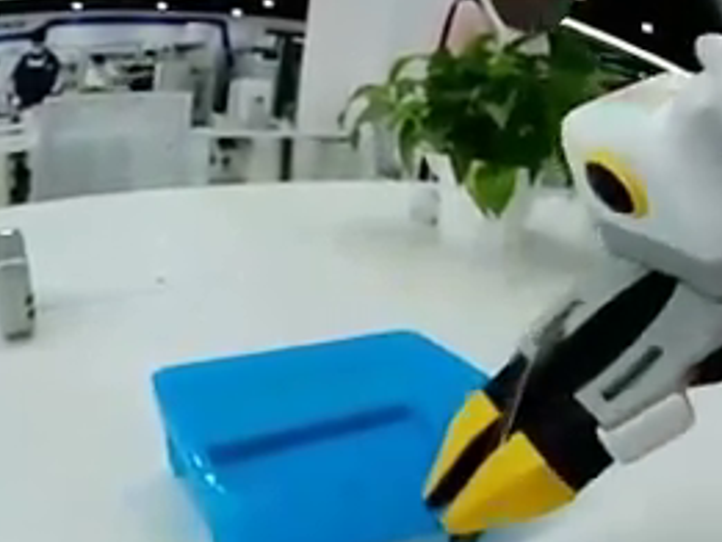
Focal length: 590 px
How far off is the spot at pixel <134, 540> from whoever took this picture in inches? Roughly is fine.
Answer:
~9 inches.
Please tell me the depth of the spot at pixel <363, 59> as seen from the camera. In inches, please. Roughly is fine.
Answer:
~119 inches.
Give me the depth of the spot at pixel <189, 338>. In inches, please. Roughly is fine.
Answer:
~18 inches.
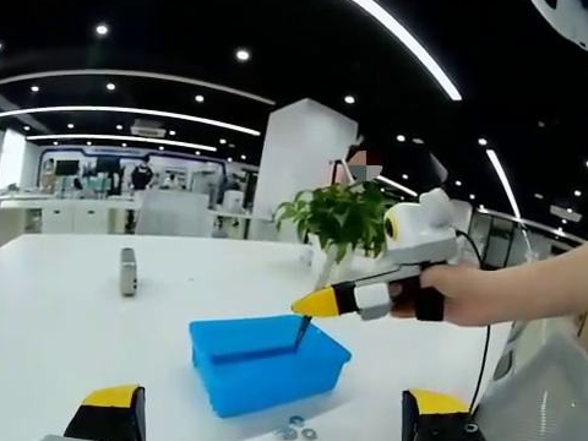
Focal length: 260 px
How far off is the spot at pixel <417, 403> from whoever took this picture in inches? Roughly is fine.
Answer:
~3 inches.
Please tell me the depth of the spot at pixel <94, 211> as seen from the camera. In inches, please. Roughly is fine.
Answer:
~77 inches.
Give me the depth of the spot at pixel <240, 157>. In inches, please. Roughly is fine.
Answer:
~202 inches.
